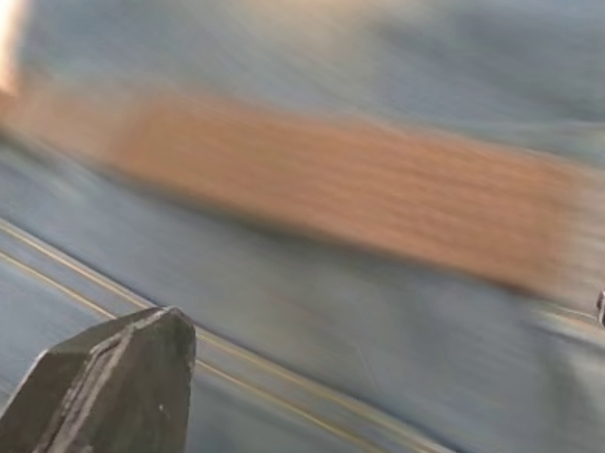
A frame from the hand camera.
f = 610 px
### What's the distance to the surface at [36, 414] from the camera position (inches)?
I'd estimate 2.6 in.

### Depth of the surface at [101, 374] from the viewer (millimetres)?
Close to 71 mm.

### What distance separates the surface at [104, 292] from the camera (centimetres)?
The camera is 20.3 cm from the surface at [104, 292].

